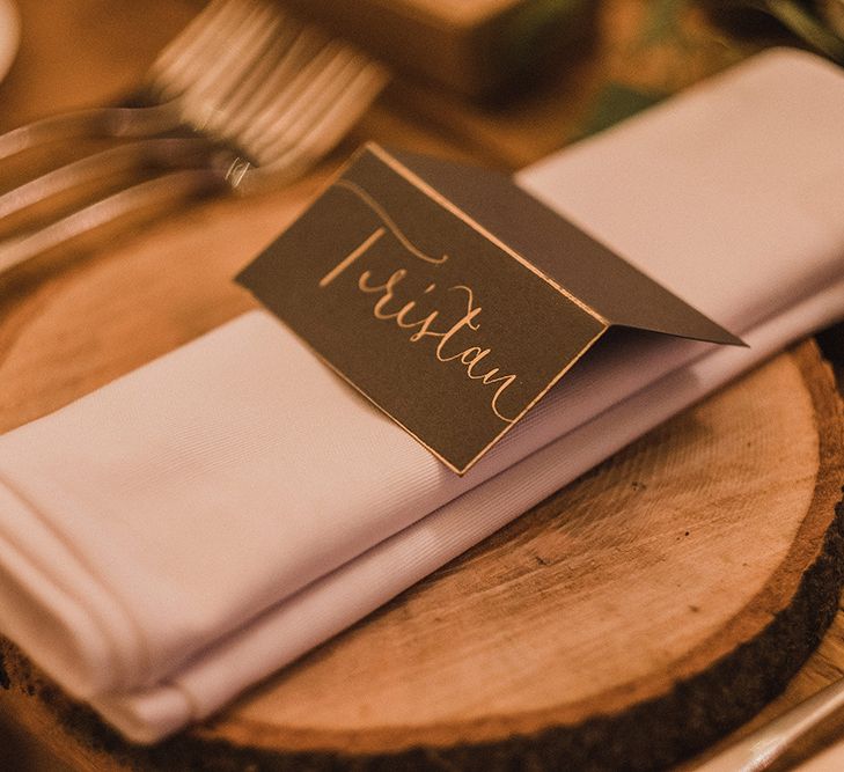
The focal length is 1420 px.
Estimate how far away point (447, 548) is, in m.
0.315
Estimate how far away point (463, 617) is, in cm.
30.9
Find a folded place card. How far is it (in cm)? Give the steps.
Location: (454, 294)
Edges: (256, 259), (739, 343)
Size in pixels = √((739 − 256)² + (343 − 259)²) = 490 px
Real size ≈ 11.5 cm
Depth = focal length × real size ÷ size in pixels = 1420 × 11.5 ÷ 490 = 33.3 cm
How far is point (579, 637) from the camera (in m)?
0.303
